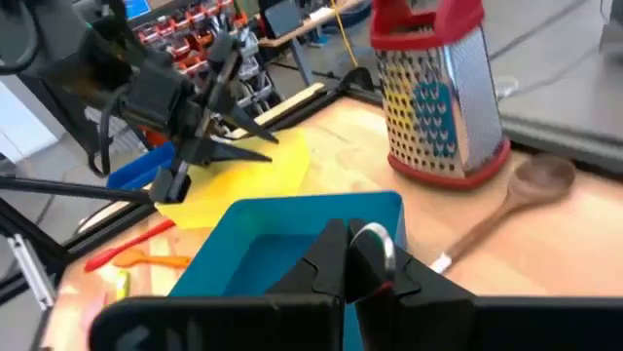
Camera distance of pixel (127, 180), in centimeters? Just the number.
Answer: 222.7
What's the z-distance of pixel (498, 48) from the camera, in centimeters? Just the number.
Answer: 257.8
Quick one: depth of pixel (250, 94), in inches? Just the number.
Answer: 88.8
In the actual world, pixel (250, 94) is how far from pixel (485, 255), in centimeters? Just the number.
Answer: 212.9
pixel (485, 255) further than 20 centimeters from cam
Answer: Yes.
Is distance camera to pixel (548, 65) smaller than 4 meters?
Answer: Yes.
